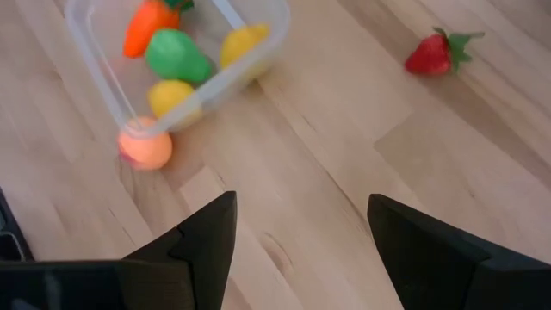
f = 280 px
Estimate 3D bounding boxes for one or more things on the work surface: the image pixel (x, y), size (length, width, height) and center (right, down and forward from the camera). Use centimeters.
red strawberry: [437, 53], [5.0, 3.4, 2.9], [13.8, -8.3, 23.5] cm

